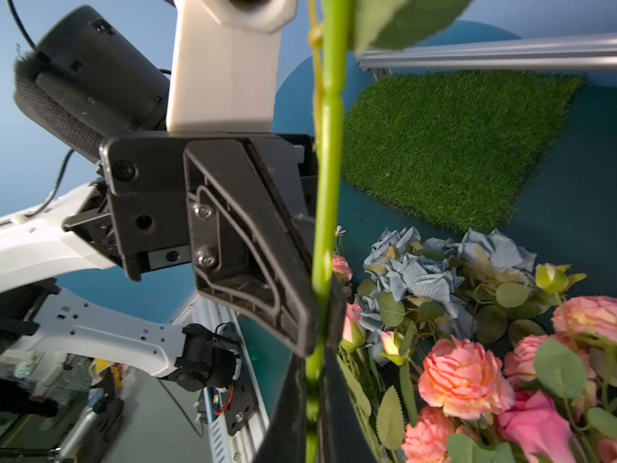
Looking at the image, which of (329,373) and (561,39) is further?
(561,39)

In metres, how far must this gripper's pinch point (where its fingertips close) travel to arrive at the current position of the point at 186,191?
0.090

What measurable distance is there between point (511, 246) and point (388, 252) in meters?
0.139

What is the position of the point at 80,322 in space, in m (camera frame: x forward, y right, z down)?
(0.366, -0.319, 0.118)

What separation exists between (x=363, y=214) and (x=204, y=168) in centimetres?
47.7

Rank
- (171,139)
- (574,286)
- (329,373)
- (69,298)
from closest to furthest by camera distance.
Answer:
(329,373) < (171,139) < (574,286) < (69,298)

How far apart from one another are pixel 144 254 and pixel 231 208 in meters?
0.061

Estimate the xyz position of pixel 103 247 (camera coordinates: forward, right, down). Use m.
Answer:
(0.238, -0.189, 0.013)

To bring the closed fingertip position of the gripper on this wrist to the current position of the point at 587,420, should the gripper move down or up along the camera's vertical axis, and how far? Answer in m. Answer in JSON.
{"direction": "down", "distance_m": 0.104}

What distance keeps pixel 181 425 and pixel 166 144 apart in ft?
2.126

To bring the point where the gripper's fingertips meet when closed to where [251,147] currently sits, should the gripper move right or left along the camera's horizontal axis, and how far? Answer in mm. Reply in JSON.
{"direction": "left", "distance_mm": 29}

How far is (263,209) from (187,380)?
493 millimetres

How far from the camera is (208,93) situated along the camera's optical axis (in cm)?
11.2

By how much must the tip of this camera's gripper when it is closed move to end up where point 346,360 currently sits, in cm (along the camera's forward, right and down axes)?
(27.1, 4.8, 11.9)

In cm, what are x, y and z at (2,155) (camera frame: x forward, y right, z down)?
(51.7, -62.6, -14.4)

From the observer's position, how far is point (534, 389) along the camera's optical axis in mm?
251

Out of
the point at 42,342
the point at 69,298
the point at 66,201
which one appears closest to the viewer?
the point at 66,201

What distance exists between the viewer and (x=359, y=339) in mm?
356

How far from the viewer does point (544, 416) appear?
22.1 cm

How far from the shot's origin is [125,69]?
15.1cm

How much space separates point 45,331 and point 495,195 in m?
0.653

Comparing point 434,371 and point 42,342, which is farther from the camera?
point 42,342

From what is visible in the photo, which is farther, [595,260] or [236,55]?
[595,260]

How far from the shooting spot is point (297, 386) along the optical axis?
0.271 ft

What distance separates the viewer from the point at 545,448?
21.9 centimetres

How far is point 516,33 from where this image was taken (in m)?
0.432

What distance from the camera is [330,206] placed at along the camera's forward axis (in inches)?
2.70
